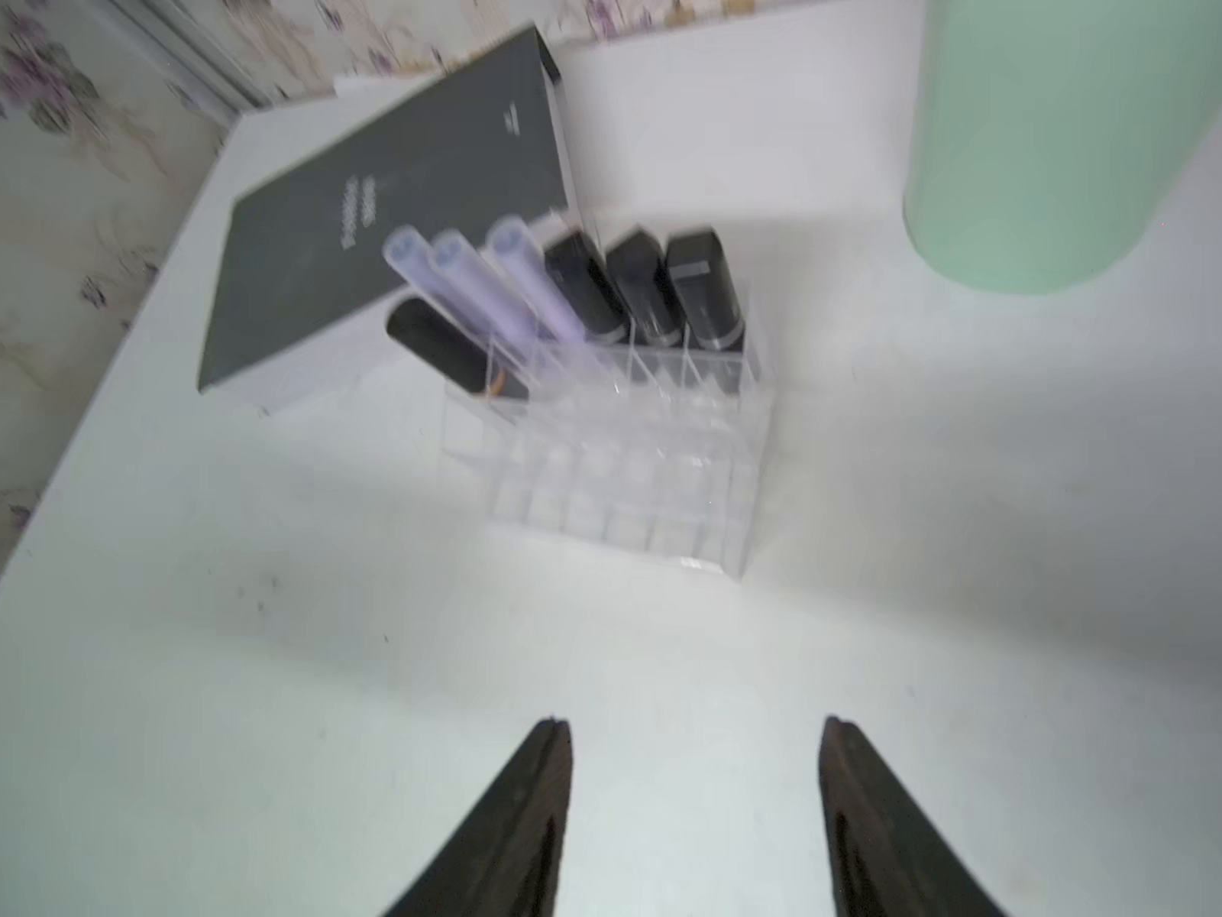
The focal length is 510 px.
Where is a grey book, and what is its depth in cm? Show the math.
Location: (459, 157)
Opposite edges: (204, 344), (561, 131)
Size in the image = sqrt((561 - 204)**2 + (344 - 131)**2) = 416 px
Physical size ~ 27.4 cm
Distance from the camera = focal length * physical size / size in the image = 510 * 27.4 / 416 = 33.6 cm
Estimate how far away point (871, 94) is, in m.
0.30
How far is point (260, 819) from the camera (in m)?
0.27
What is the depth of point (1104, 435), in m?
0.21
